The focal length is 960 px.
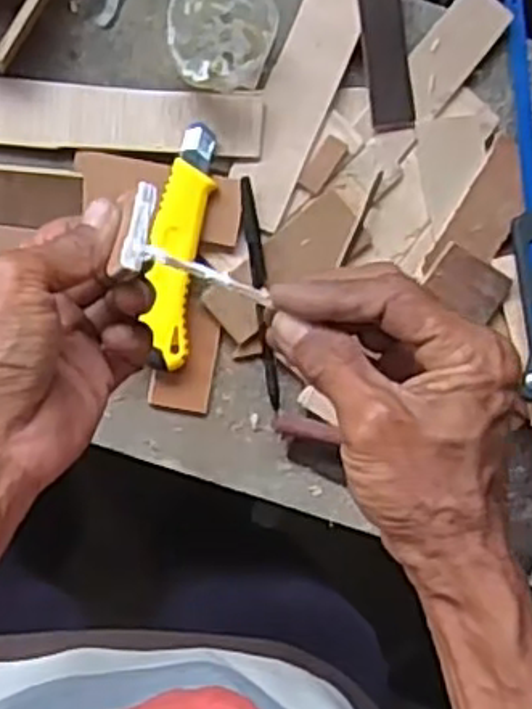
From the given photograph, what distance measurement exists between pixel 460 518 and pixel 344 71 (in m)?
0.357

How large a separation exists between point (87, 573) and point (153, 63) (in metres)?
0.674

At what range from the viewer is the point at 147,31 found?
0.617m

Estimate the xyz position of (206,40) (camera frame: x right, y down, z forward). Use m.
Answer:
(-0.039, -0.202, 0.611)

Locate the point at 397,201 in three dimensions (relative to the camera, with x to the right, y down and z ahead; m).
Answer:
(0.085, -0.100, 0.636)

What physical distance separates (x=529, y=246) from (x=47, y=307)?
385 millimetres

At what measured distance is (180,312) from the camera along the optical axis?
605mm

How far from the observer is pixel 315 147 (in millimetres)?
617

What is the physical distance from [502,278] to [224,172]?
0.191 metres

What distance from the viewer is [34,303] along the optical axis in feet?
1.102

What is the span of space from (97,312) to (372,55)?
308mm

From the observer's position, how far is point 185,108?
60.6cm

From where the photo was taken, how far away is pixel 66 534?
1098mm

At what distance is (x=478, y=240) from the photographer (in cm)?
64.1

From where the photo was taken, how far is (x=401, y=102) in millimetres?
631

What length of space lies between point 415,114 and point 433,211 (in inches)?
2.51

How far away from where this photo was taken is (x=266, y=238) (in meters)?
0.617

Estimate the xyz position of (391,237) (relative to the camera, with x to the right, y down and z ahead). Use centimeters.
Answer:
(8.1, -7.7, 63.7)
